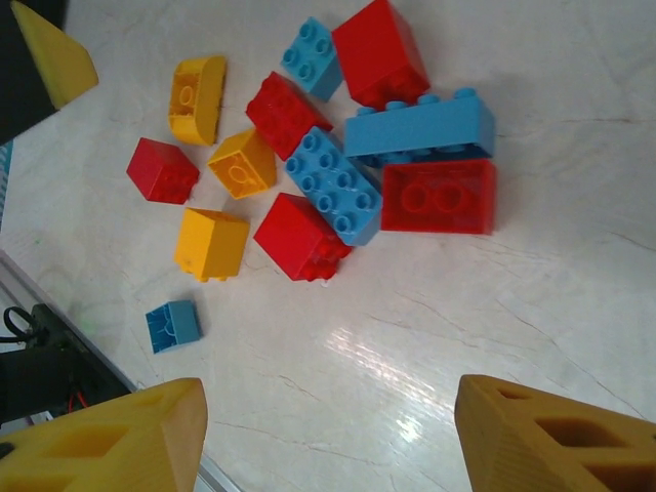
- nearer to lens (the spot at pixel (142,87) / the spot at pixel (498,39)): The spot at pixel (498,39)
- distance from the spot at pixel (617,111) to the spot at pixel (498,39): 6.2 cm
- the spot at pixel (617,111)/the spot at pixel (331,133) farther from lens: The spot at pixel (331,133)
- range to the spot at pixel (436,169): 18.3 cm
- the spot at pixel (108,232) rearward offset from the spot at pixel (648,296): 22.7 cm
